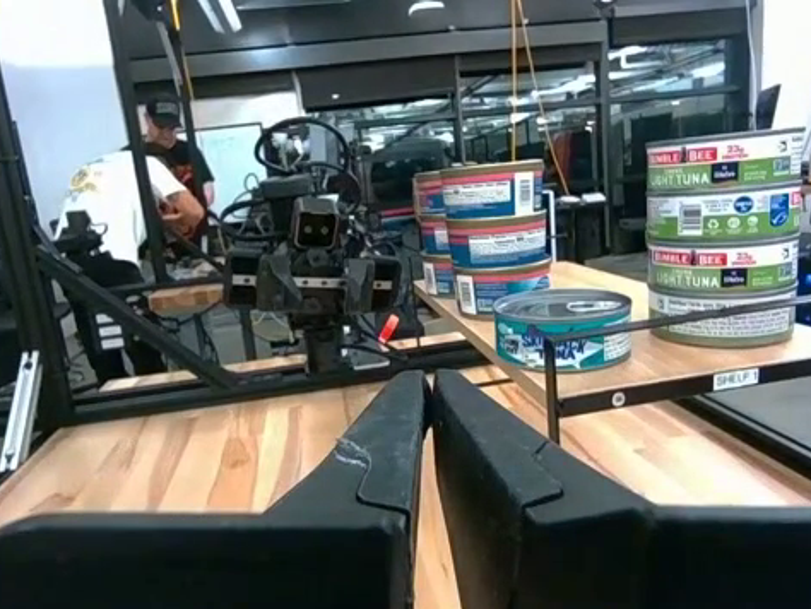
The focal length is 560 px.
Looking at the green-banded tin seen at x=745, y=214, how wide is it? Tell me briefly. I'd estimate 3.2 cm.
